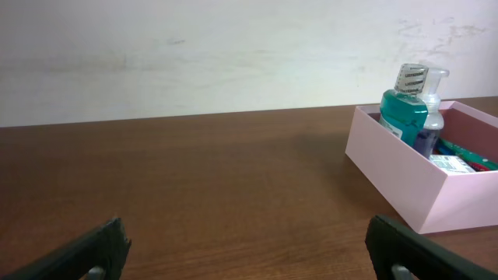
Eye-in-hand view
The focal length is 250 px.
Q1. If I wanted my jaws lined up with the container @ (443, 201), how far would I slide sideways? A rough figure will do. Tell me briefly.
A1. Roughly 217 mm right.

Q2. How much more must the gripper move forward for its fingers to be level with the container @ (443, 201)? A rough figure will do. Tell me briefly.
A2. The container @ (443, 201): 151 mm.

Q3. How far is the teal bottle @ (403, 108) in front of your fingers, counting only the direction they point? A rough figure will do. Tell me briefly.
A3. 244 mm or so.

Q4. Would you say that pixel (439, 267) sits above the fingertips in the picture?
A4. No.

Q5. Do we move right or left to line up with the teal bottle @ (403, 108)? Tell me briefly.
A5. It's right for the teal bottle @ (403, 108).

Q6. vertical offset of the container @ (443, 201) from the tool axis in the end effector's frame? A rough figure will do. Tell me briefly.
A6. It's 112 mm down.

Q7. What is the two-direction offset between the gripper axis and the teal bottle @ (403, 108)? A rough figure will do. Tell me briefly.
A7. It's 201 mm right and 34 mm down.

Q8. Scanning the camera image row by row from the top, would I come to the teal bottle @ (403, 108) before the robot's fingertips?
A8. Yes.

